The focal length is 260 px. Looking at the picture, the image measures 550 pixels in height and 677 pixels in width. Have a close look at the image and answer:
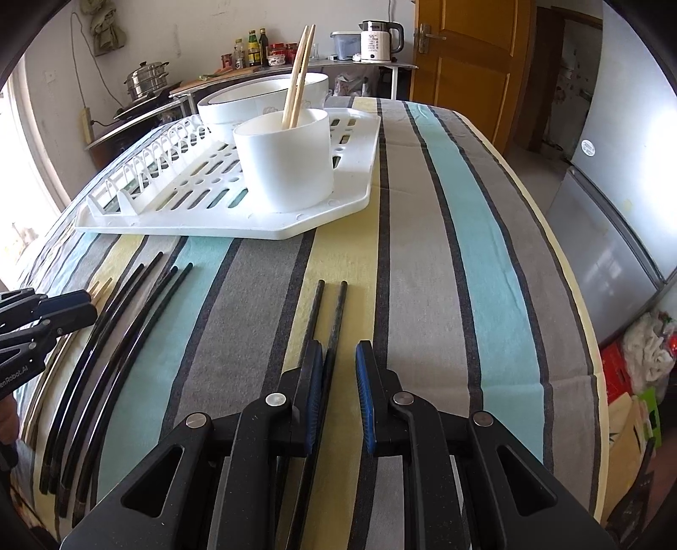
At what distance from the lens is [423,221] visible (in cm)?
18.9

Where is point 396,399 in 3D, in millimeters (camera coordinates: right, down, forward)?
(19, 36, 74)

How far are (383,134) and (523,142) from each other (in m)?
3.027

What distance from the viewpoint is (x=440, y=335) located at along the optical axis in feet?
0.436

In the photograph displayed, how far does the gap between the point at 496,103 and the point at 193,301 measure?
6.033 feet

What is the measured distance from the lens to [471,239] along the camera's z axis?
0.177 meters

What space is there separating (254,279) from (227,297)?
20 mm

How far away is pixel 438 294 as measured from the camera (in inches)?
5.87

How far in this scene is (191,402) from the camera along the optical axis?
0.364 ft

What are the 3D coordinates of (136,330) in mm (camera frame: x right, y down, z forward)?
(-133, 31, 135)

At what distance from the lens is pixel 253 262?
167mm

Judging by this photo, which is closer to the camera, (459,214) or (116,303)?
(116,303)

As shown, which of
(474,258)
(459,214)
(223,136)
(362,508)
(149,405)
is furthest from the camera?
(223,136)

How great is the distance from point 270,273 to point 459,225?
0.480ft

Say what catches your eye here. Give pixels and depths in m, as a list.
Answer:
- rack (220,224): 0.174 m

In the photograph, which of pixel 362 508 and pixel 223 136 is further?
pixel 223 136

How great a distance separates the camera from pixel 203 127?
0.351 m

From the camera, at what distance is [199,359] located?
0.126m
